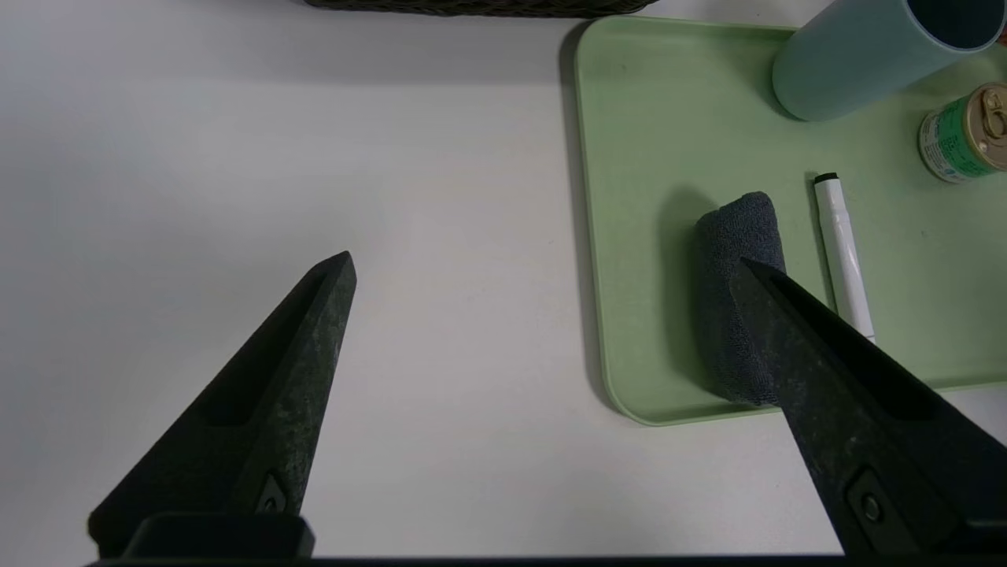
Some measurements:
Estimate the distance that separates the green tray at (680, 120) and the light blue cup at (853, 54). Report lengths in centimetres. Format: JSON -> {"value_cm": 10.4}
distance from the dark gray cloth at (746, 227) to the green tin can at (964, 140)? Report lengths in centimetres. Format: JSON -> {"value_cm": 21.0}
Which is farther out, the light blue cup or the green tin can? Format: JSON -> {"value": "green tin can"}
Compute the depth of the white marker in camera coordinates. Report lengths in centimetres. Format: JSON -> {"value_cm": 34.4}
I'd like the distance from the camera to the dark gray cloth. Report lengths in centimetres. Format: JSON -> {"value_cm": 29.3}
